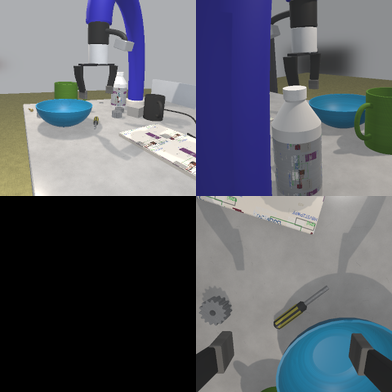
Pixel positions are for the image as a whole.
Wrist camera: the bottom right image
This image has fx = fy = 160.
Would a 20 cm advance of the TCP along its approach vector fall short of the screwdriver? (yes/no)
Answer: No.
